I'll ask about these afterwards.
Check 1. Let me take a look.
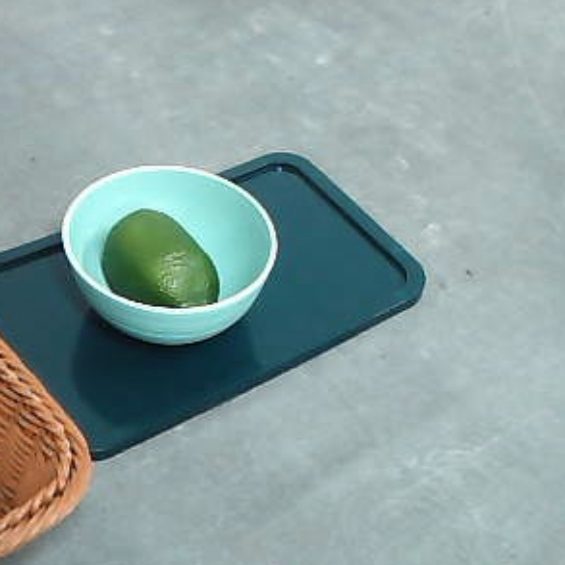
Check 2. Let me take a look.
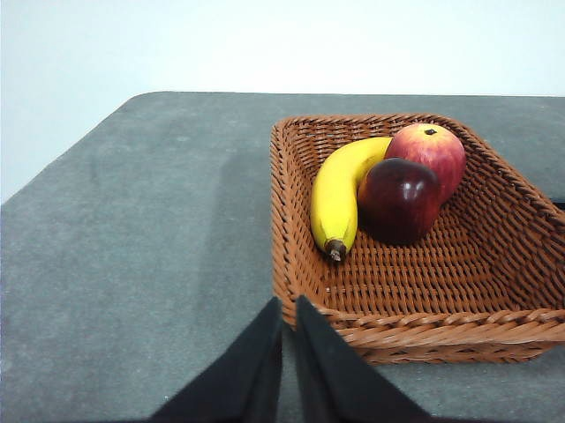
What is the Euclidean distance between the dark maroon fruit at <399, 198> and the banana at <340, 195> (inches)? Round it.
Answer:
Approx. 2 inches
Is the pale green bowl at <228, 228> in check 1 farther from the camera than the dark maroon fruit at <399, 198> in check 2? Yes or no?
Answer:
Yes
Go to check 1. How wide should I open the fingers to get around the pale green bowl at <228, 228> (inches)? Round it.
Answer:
Approx. 5 inches
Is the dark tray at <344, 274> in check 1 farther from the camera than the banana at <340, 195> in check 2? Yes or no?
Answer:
Yes
